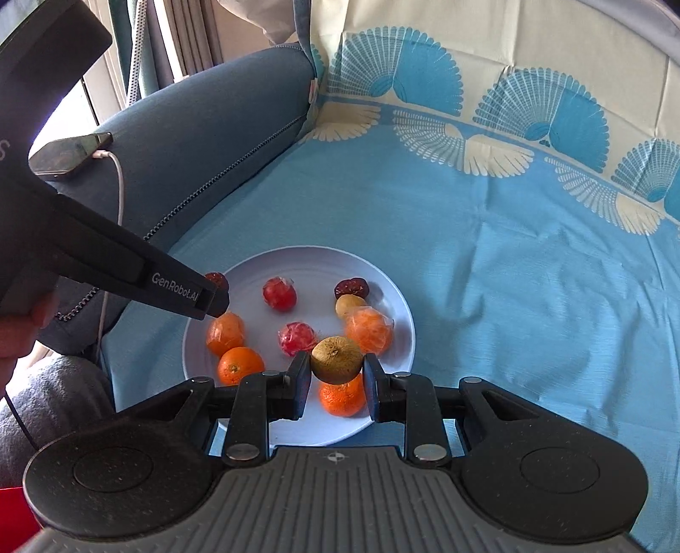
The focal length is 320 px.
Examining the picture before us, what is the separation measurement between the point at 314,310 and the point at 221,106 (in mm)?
324

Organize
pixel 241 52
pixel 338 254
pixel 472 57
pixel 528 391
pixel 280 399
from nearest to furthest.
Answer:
pixel 280 399, pixel 528 391, pixel 338 254, pixel 472 57, pixel 241 52

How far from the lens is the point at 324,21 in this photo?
46.9 centimetres

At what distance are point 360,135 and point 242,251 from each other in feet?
1.08

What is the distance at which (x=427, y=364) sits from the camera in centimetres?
25.6

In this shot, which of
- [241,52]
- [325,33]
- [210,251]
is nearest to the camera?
[210,251]

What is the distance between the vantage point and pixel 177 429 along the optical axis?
0.203ft

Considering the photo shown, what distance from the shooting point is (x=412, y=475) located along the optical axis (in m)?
0.05

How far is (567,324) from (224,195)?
466 millimetres

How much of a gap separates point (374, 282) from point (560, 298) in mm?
212

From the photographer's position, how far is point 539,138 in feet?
1.48

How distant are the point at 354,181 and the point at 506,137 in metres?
0.31

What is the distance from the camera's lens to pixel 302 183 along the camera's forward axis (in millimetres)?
427

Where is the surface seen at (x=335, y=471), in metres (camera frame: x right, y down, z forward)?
(-0.001, 0.035, 0.053)

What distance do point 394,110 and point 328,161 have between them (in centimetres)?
19.6

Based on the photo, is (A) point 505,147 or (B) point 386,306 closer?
(B) point 386,306

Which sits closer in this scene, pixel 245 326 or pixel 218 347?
pixel 218 347

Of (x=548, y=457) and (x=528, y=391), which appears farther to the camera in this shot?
(x=528, y=391)

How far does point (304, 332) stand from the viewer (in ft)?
0.83

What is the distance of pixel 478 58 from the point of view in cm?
41.0

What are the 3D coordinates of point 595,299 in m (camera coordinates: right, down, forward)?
(0.301, 0.016, 0.283)

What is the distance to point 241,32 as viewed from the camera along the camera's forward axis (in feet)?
2.36

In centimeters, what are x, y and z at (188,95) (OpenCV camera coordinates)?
(-20.9, -26.5, 35.3)
